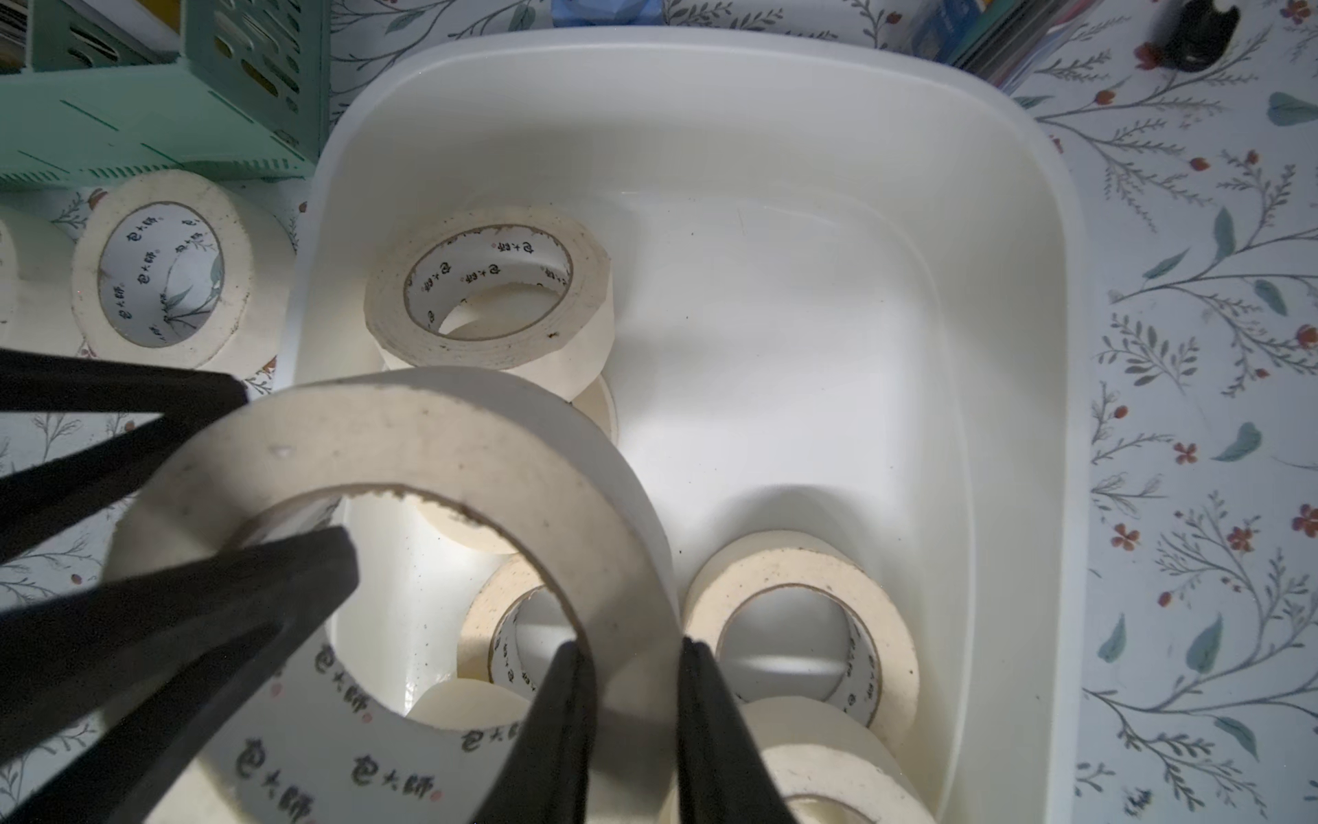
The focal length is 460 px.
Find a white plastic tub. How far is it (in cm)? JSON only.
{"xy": [830, 210], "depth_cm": 28.0}
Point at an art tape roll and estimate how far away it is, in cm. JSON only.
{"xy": [180, 255], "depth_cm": 30.8}
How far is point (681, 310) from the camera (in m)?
0.28
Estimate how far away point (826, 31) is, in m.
0.29
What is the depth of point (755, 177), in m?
0.28
